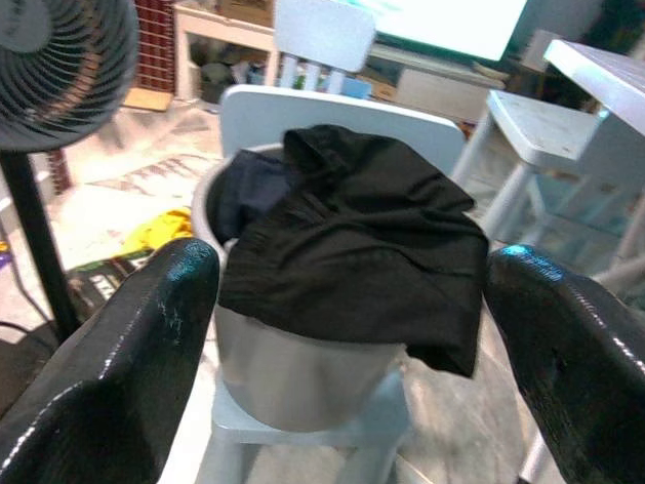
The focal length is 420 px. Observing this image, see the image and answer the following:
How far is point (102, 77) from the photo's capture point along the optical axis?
52.7cm

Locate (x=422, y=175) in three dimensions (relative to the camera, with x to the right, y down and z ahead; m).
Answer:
(0.145, -0.095, 0.595)

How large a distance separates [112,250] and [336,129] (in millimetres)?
902

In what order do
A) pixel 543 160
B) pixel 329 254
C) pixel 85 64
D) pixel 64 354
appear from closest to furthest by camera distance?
pixel 64 354 < pixel 329 254 < pixel 85 64 < pixel 543 160

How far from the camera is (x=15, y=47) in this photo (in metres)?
0.426

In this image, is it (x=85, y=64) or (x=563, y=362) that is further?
(x=85, y=64)

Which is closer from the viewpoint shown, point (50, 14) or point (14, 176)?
point (50, 14)

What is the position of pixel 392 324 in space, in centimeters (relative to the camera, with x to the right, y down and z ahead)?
(6.4, 7.6, 37.7)

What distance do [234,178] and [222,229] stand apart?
0.069 m

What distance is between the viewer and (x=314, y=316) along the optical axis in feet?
1.215

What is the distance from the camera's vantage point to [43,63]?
47.4 cm

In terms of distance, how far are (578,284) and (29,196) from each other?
755 mm

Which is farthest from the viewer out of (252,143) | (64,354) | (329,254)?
(252,143)

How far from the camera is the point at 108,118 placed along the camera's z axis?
1.748 feet

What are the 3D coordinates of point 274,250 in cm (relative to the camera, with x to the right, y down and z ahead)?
(-4.9, 0.9, 42.1)

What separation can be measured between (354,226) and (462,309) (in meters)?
0.140

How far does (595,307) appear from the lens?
0.223 feet

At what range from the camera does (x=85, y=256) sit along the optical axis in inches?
46.26

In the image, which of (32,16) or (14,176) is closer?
(32,16)

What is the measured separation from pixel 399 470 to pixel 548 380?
99.1 centimetres

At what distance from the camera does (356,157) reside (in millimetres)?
608

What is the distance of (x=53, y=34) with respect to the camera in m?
0.480

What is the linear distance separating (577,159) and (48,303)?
1.333 m
